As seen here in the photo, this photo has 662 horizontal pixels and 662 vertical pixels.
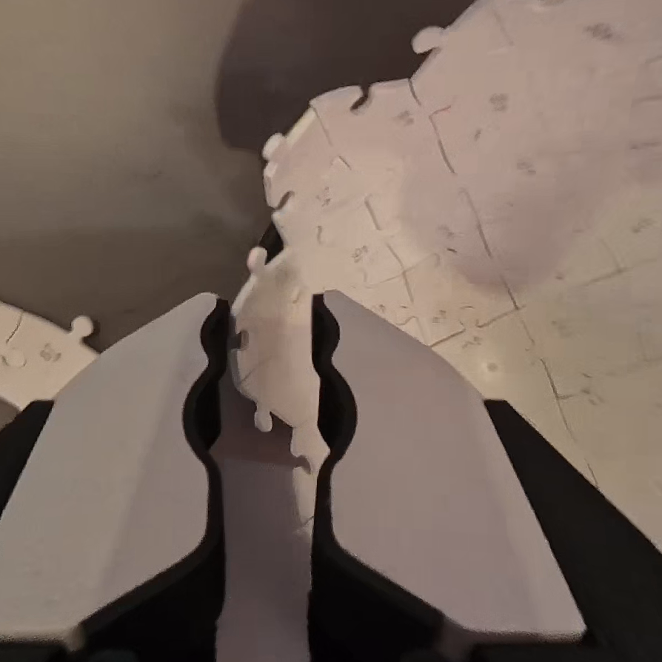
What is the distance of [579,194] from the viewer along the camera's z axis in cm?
14.4

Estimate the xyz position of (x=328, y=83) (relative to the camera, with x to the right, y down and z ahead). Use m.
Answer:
(-0.002, -0.068, 0.168)

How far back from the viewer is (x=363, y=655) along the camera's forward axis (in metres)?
0.076

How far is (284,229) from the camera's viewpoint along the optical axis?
134 millimetres

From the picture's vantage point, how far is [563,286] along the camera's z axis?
16.0cm

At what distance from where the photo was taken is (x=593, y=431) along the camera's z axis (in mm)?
160

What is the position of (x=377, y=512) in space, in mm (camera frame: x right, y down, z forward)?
(5, 23, 76)

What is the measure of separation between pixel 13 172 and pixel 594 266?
0.149m

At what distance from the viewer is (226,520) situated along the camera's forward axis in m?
0.186

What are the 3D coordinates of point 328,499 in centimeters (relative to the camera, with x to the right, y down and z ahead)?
(-0.1, 2.2, 7.7)

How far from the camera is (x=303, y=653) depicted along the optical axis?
0.653ft

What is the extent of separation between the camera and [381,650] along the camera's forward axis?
71 millimetres

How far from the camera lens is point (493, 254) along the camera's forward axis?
160 millimetres
